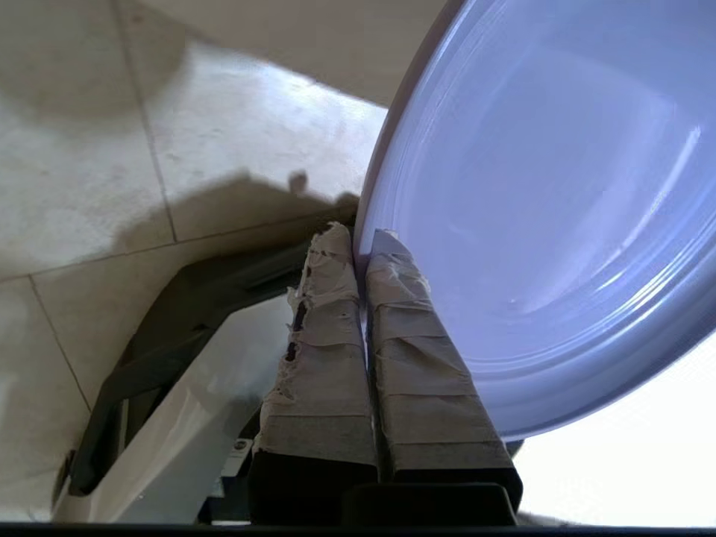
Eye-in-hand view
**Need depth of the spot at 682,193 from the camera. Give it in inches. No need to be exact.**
8in or so.

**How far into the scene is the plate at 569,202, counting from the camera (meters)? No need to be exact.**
Approximately 0.18m.

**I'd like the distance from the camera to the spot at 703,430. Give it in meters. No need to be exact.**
I'd estimate 1.24m.

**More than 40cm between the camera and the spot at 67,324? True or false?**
true

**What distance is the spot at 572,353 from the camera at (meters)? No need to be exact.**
Close to 0.20m.

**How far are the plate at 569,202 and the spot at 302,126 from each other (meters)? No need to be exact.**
I'd say 0.47m.

